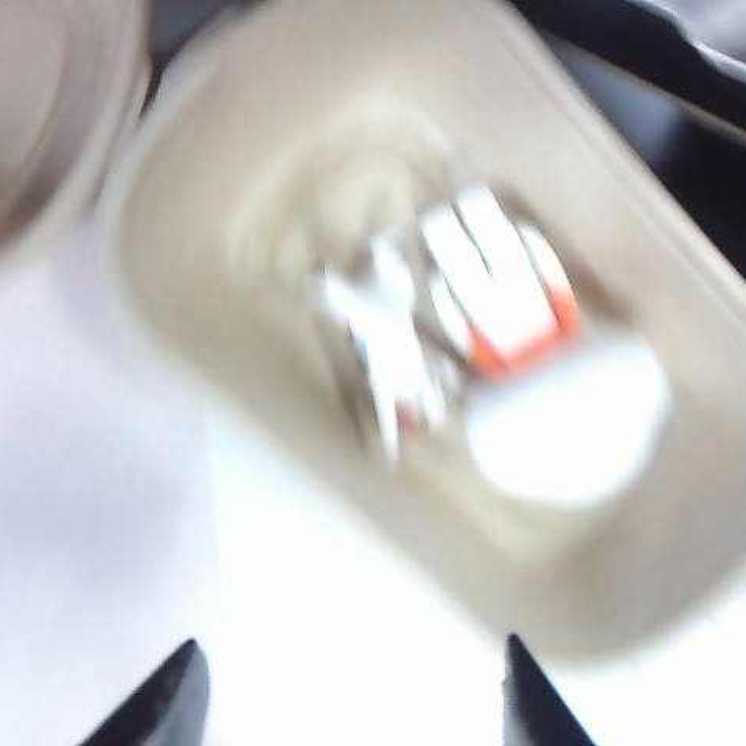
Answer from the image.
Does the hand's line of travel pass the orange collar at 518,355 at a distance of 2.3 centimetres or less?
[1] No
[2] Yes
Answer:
1
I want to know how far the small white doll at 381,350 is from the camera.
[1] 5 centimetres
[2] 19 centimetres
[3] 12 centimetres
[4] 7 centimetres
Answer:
2
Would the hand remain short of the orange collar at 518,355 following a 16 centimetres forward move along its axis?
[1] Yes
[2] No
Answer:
2
